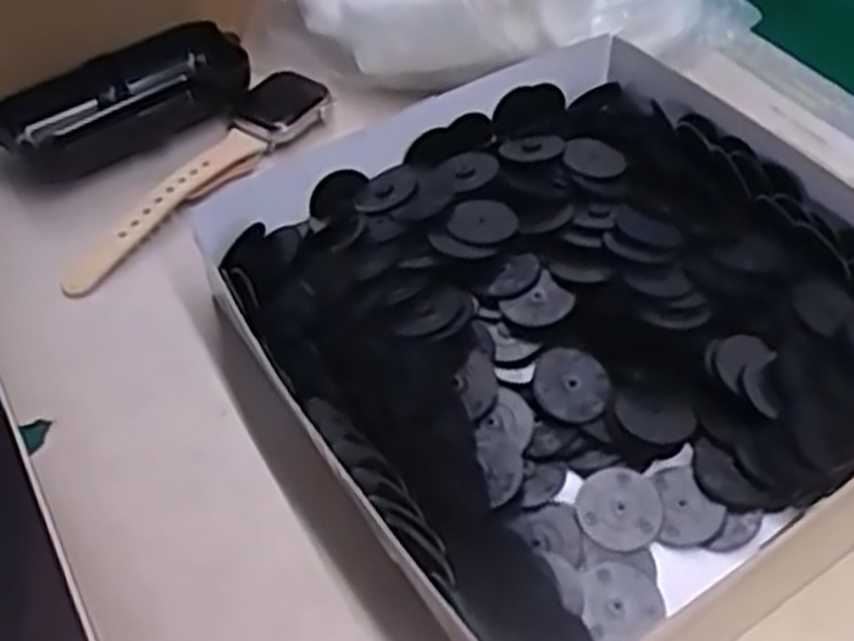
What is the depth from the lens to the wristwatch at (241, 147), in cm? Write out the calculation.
Opposite edges: (61, 285), (326, 87)
Actual size across the view: about 14.2 cm
Apparent size = sqrt((326 - 61)^2 + (285 - 87)^2) = 331 px
Focal length: about 900 px
Distance = focal length * actual size / apparent size = 900 * 14.2 / 331 = 38.6 cm
